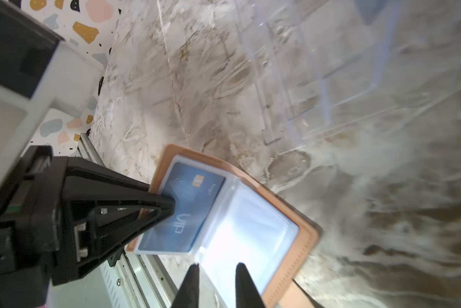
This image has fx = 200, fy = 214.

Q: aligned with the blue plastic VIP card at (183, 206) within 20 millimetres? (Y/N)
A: N
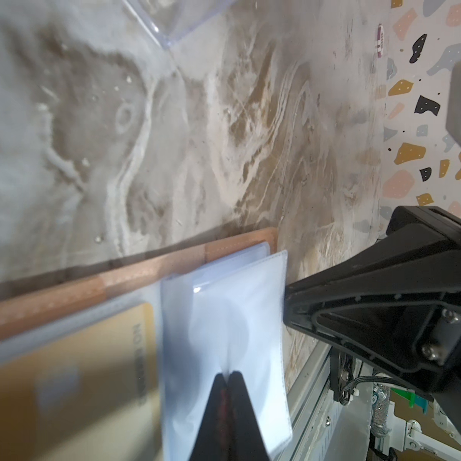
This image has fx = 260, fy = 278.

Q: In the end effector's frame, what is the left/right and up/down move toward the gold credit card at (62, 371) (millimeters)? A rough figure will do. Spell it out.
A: Forty millimetres left and thirty-three millimetres up
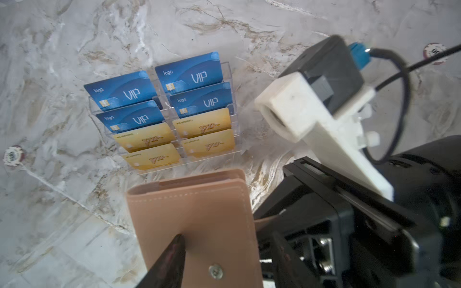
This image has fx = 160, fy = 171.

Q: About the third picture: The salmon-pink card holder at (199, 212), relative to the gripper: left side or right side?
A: Left
